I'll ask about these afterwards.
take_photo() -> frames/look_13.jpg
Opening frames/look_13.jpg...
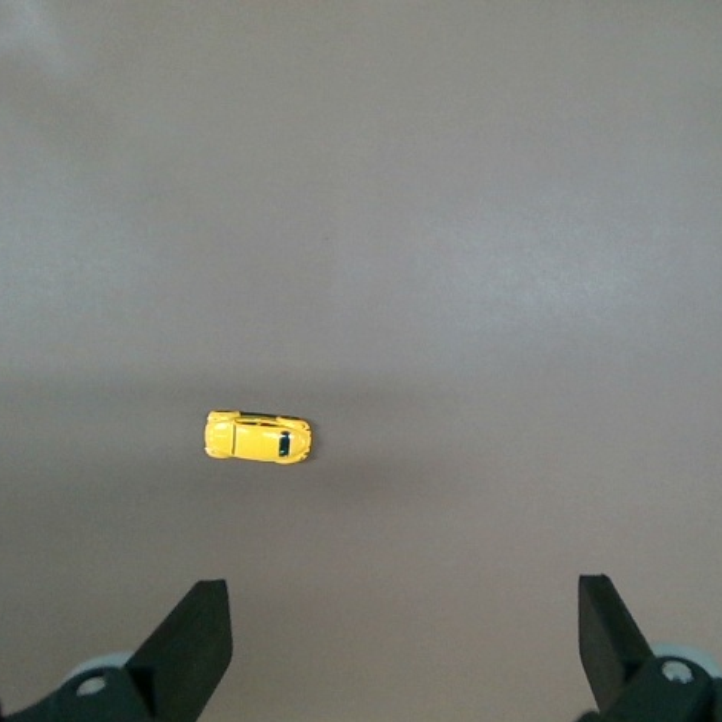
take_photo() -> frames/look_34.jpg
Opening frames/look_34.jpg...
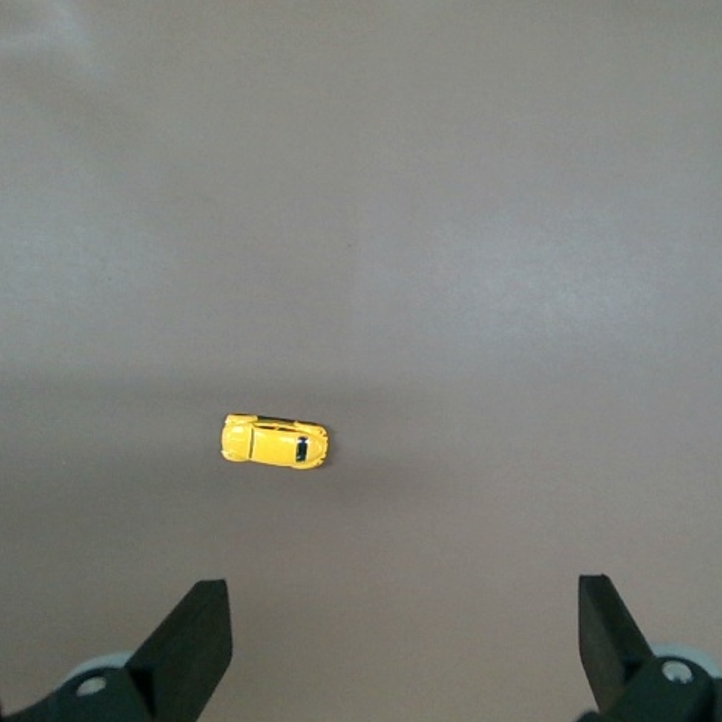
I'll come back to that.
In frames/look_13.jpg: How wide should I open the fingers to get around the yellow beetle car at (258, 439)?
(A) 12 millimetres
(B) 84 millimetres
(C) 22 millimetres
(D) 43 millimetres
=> D
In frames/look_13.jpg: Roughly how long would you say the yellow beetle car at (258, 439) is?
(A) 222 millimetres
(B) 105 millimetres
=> B
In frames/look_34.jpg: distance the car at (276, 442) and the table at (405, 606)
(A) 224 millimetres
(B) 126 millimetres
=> A
